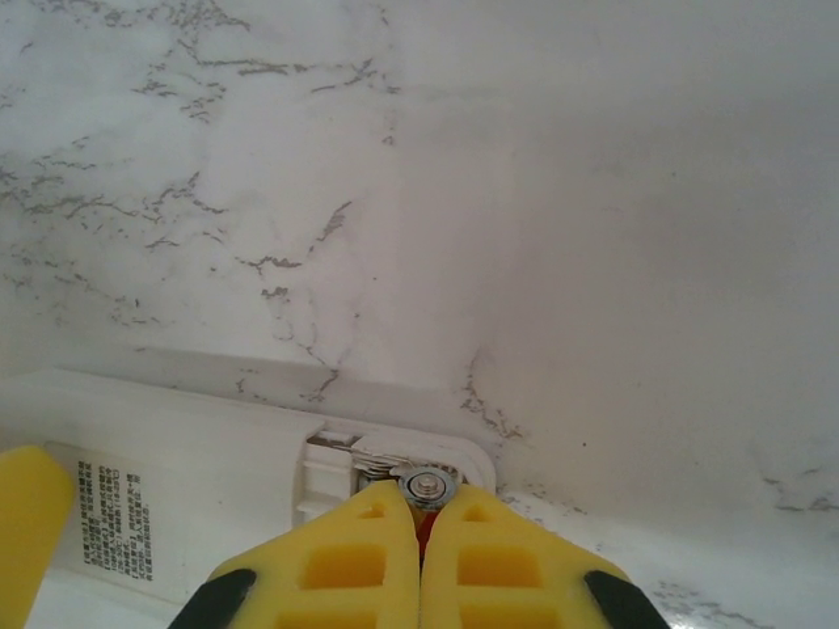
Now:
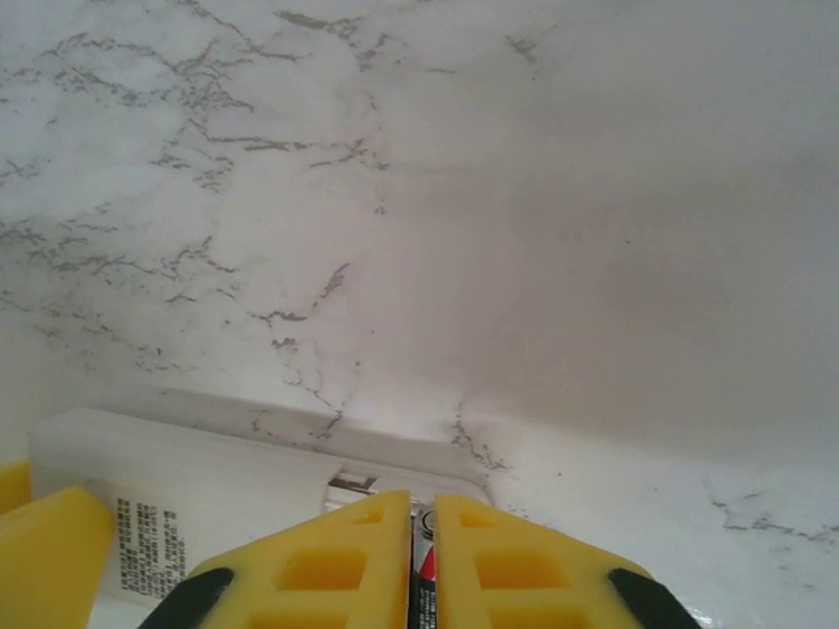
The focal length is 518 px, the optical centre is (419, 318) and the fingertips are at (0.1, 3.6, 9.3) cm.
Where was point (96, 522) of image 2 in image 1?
[57, 486]
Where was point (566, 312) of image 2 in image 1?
[597, 256]
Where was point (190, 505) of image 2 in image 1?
[163, 469]
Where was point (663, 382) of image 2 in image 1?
[710, 338]
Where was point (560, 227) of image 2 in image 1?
[592, 157]
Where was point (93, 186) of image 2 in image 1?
[71, 118]
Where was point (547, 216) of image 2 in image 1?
[577, 145]
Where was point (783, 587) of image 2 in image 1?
out of view
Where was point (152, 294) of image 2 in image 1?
[132, 238]
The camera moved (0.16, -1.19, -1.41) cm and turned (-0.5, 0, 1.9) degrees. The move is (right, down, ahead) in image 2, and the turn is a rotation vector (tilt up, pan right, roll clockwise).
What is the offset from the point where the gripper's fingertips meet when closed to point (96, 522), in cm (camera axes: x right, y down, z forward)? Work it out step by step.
Same point in image 1: (57, 486)
Lens distortion: small
Without the rotation = (57, 486) rotated by (0.5, 0, -1.9) degrees = (64, 493)
Disparity in x = 64 − 96 = -32 px
Pixels from centre = 64 − 419 = -355 px
Depth = (focal length × move right − pixels from centre × move ahead) ÷ disparity = (518 × 0.16 − (-355) × (-1.41)) ÷ (-32) = (82.88 − 500.55) ÷ (-32) = -417.67 ÷ (-32) = 13.1 cm
Right of the camera = (x − centre x) × depth ÷ focal length = (96 − 419) × 13.1 ÷ 518 = -8.2 cm
Down from the camera = (y − centre y) × depth ÷ focal length = (522 − 318) × 13.1 ÷ 518 = 5.2 cm
From the fingertips = (right, down, depth) − fingertips = (-8.2, 5.2, 13.1) − (0.1, 3.6, 9.3) = (-8.3, 1.6, 3.8) cm
Between the fingers? no
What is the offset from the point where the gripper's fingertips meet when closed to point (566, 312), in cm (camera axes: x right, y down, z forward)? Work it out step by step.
Same point in image 1: (597, 256)
Lens distortion: small
Without the rotation = (597, 256) rotated by (0.5, 0, -1.9) degrees = (595, 246)
Disparity in y = 246 − 312 = -66 px
Pixels from centre = 246 − 318 = -72 px
Depth = (focal length × move down − pixels from centre × move ahead) ÷ disparity = (518 × (-1.19) − (-72) × (-1.41)) ÷ (-66) = (-616.42 − 101.52) ÷ (-66) = -717.94 ÷ (-66) = 10.9 cm
Right of the camera = (x − centre x) × depth ÷ focal length = (566 − 419) × 10.9 ÷ 518 = 3.1 cm
Down from the camera = (y − centre y) × depth ÷ focal length = (312 − 318) × 10.9 ÷ 518 = -0.1 cm
From the fingertips = (right, down, depth) − fingertips = (3.1, -0.1, 10.9) − (0.1, 3.6, 9.3) = (3.0, -3.7, 1.6) cm
Between the fingers? no
